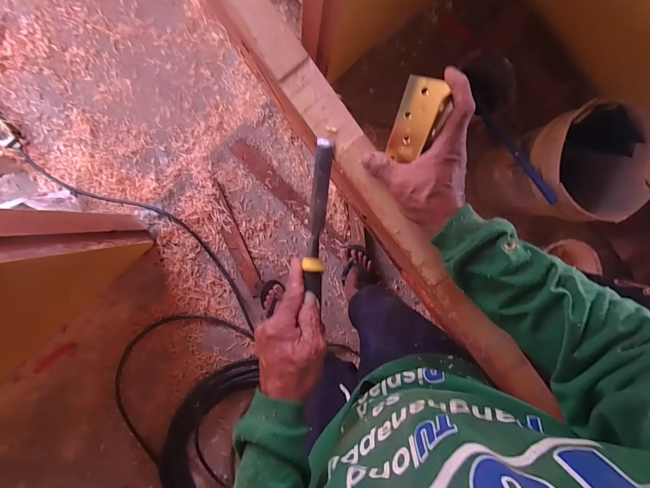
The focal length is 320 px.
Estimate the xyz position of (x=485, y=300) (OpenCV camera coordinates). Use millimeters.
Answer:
(161, 56, 319)

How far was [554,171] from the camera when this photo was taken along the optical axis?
2.696ft

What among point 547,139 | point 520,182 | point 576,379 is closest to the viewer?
point 576,379

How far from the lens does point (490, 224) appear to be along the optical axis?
300 millimetres

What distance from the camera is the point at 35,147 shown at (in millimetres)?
1058

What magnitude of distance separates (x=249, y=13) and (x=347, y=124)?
0.15 meters

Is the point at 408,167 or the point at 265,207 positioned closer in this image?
the point at 408,167

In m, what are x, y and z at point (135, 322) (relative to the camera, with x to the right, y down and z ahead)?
(-0.703, 0.292, 1.181)

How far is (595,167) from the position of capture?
942 mm

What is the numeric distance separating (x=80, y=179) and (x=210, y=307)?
631 millimetres

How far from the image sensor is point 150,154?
1.14 metres

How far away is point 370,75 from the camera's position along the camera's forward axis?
1122mm

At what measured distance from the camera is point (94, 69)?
107.8 cm

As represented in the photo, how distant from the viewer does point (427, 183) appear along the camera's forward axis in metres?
0.31

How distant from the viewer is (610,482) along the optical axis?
0.17m

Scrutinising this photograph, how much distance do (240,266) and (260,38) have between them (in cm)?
89.3

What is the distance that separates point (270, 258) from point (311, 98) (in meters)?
0.87

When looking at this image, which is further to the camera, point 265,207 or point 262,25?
point 265,207

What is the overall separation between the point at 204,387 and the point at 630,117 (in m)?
1.55

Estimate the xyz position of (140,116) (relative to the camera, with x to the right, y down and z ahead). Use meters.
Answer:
(-0.654, -0.452, 1.129)

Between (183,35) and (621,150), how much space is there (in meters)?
1.41

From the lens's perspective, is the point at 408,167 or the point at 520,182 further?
the point at 520,182

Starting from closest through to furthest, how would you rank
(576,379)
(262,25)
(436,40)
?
(576,379) → (262,25) → (436,40)
